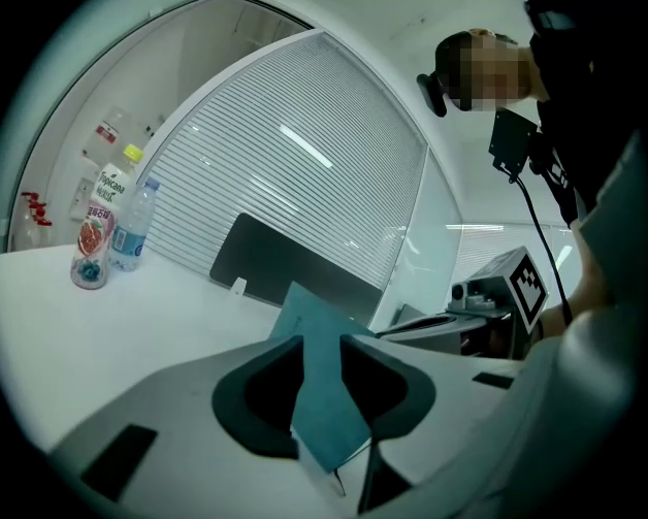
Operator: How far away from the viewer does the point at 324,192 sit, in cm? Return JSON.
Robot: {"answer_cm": 62.6}
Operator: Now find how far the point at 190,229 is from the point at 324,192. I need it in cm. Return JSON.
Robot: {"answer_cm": 52.0}
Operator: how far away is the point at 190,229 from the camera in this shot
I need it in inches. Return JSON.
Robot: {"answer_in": 15.7}
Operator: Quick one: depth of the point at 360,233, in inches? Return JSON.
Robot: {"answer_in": 29.5}
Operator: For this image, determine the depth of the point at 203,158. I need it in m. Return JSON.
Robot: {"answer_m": 0.384}
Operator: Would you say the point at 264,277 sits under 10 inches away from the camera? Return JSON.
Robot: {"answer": false}
